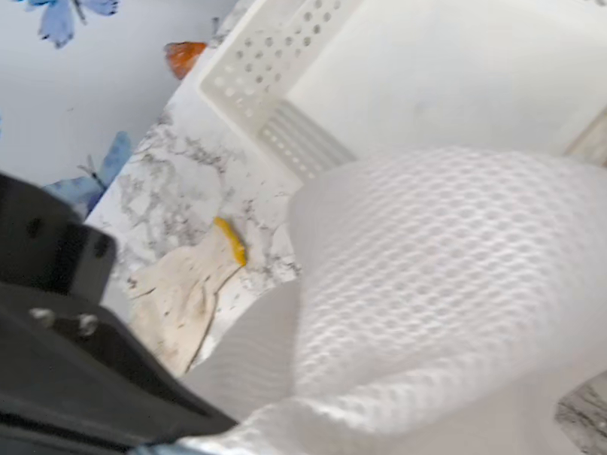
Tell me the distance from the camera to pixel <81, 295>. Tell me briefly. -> Around 0.151 m.
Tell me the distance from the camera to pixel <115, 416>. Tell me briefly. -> Around 0.102 m.
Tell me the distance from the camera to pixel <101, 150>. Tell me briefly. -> Around 0.754 m.
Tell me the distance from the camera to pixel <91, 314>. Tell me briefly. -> Around 0.142 m.
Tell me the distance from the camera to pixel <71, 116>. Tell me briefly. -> Around 0.716 m.
